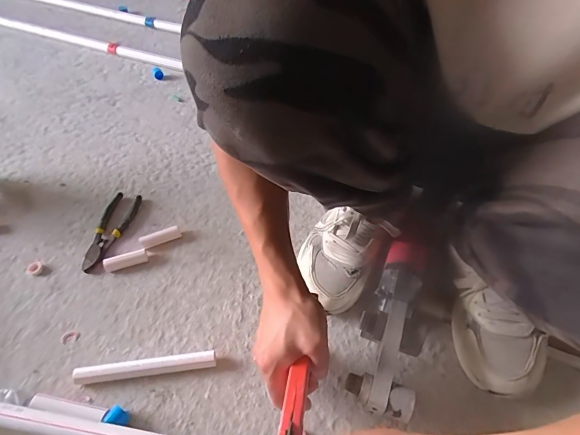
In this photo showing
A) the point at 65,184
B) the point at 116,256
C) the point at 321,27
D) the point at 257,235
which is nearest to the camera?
the point at 321,27

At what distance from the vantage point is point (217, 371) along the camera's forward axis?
18.98 inches

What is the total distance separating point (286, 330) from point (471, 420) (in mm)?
274

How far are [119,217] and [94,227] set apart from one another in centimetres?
4.5

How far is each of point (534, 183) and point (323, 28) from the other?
5.48 inches

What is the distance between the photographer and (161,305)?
0.542 m

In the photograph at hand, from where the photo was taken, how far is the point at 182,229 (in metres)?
0.623

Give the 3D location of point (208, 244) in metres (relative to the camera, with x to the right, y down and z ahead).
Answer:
(-0.135, 0.044, 0.609)

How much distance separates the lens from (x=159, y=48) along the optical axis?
1.003 meters

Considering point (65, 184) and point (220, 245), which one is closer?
point (220, 245)

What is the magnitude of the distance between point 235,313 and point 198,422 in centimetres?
14.5

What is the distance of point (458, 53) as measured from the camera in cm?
20.3

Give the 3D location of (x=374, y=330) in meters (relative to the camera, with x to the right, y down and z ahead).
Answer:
(0.103, 0.137, 0.446)

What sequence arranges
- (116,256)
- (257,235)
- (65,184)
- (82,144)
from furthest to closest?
(82,144) > (65,184) > (116,256) > (257,235)

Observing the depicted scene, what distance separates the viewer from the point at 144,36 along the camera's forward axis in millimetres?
1068

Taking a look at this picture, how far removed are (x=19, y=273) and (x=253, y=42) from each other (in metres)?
0.595

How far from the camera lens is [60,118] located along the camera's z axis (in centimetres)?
81.2

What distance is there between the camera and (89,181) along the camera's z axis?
0.692 m

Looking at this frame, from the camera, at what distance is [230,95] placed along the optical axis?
0.622 ft

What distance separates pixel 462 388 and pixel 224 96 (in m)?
0.474

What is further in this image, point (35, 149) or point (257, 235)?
point (35, 149)

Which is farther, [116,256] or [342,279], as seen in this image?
[116,256]

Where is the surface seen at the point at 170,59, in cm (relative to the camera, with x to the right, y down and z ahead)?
(-30.9, -40.9, 94.9)
